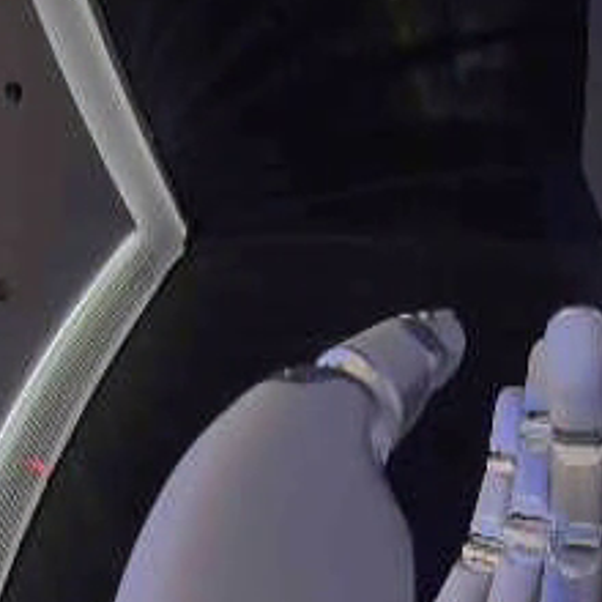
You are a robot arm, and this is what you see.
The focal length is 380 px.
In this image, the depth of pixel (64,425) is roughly 1.015 metres.
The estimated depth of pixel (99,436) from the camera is 0.975 metres.
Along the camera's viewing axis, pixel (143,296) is 1.365 metres out.
